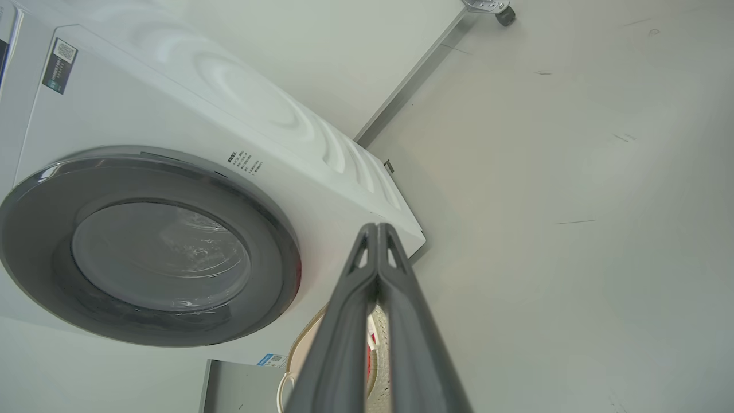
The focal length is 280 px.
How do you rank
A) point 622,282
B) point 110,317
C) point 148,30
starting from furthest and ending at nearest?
point 110,317
point 148,30
point 622,282

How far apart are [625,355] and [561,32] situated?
2.255ft

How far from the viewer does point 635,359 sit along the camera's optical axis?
0.331m

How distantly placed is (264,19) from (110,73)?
628mm

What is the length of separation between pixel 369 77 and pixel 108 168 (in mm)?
831

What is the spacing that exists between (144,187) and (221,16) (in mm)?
678

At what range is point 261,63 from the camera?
2.924 feet

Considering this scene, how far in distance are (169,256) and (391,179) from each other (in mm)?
660

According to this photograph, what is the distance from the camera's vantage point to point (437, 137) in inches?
33.30

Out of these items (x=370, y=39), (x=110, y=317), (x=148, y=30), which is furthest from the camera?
(x=370, y=39)

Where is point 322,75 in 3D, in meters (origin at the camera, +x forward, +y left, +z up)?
(0.948, 0.150, 0.523)

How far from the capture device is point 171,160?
40.9 cm

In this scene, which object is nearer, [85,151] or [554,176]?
[85,151]

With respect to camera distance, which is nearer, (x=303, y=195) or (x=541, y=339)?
(x=541, y=339)

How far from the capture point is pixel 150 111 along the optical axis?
38.8 centimetres

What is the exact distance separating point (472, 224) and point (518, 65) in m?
0.441

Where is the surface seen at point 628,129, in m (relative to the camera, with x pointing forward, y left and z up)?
(0.440, -0.427, 0.162)

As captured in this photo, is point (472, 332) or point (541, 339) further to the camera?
point (472, 332)

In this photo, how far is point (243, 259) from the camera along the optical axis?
23.87 inches

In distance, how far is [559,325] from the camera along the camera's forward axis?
1.348ft

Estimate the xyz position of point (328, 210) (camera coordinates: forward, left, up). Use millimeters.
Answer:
(555, 76, 37)

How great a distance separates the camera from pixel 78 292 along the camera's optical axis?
0.504 m

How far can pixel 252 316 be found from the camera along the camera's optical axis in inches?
24.99
